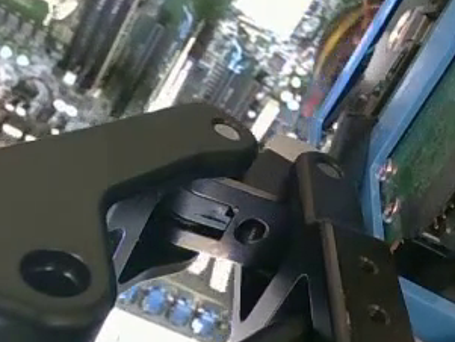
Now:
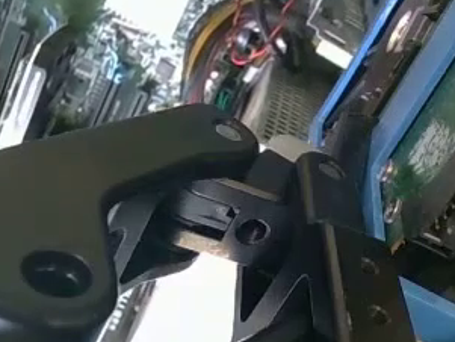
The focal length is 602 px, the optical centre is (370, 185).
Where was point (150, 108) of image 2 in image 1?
[258, 96]
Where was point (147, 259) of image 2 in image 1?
on the gripper
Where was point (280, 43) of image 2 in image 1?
hidden
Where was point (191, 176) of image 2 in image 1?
on the gripper
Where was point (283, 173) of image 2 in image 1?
on the gripper
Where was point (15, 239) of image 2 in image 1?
on the gripper
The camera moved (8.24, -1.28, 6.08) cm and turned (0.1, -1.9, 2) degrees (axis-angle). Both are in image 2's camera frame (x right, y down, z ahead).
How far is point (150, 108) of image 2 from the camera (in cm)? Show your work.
Same point in image 1: (258, 96)
Lens distortion: small
With the camera's turn undone = (258, 96) rotated by (-0.1, 1.9, -2) degrees = (276, 101)
Shift in x = 276 - 150 = 126 px
Pixels from centre = 276 - 370 = -94 px
Depth = (focal length · move right - pixels from centre · move ahead) / shift = (602 · 8.24 - (-94) · 6.08) / 126 = (4960.48 - (-571.52)) / 126 = 5532 / 126 = 43.9 cm
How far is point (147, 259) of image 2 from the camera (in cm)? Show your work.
Same point in image 1: it moves with the camera, so can't triangulate
Depth ≈ 10.1 cm
